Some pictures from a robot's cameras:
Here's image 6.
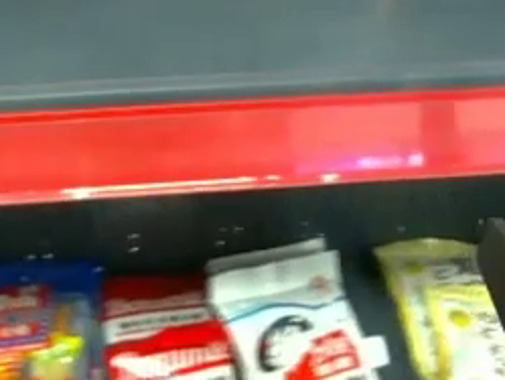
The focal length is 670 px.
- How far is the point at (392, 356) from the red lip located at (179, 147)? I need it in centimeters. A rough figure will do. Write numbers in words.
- forty-nine centimetres
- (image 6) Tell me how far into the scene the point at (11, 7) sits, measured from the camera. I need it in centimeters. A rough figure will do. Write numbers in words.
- thirty-seven centimetres
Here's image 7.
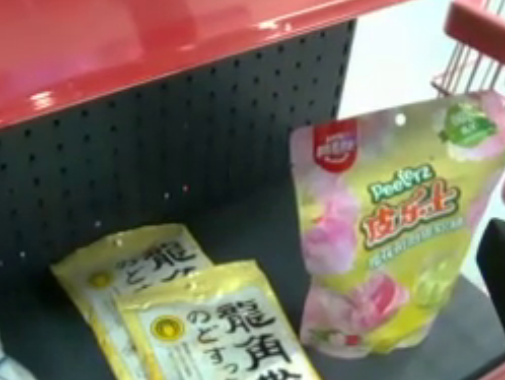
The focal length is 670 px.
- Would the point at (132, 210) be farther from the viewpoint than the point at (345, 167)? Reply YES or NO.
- YES
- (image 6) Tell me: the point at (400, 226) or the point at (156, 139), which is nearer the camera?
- the point at (156, 139)
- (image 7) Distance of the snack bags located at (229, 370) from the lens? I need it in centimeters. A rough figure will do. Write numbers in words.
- fifty-one centimetres
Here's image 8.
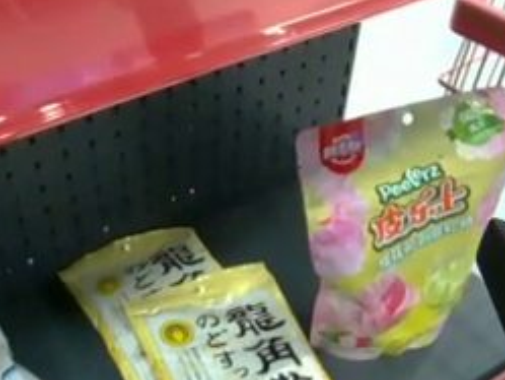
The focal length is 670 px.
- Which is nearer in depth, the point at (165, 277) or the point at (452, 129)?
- the point at (452, 129)
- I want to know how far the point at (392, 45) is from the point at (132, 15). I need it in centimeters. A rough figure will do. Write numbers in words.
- sixty-two centimetres
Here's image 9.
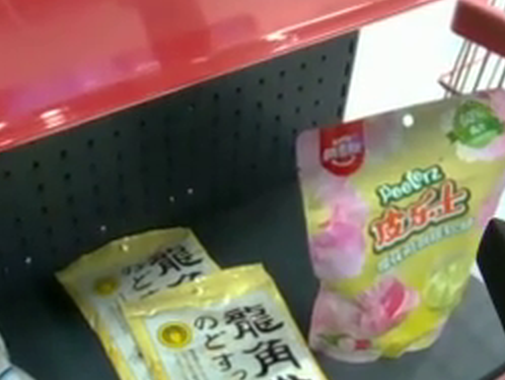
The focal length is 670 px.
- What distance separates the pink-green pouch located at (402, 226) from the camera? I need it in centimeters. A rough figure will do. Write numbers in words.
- fifty centimetres
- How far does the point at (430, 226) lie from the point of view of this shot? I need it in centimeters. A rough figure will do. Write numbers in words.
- fifty-one centimetres
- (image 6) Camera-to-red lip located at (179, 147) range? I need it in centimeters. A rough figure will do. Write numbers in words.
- thirty centimetres
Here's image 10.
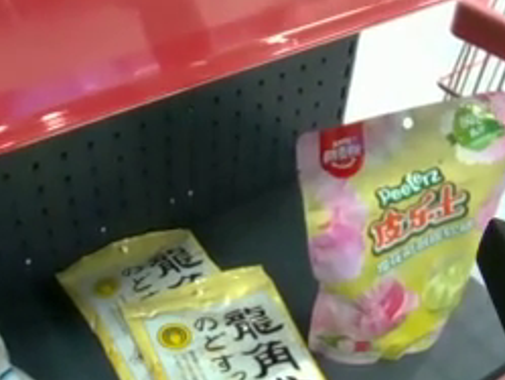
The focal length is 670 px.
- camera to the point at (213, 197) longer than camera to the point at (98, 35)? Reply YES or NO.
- YES
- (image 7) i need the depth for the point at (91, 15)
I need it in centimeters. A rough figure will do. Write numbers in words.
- fourteen centimetres
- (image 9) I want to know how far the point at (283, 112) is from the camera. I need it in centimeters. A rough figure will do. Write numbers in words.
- sixty-seven centimetres
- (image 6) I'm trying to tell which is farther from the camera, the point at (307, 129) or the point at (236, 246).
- the point at (236, 246)
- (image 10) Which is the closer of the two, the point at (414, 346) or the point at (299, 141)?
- the point at (299, 141)
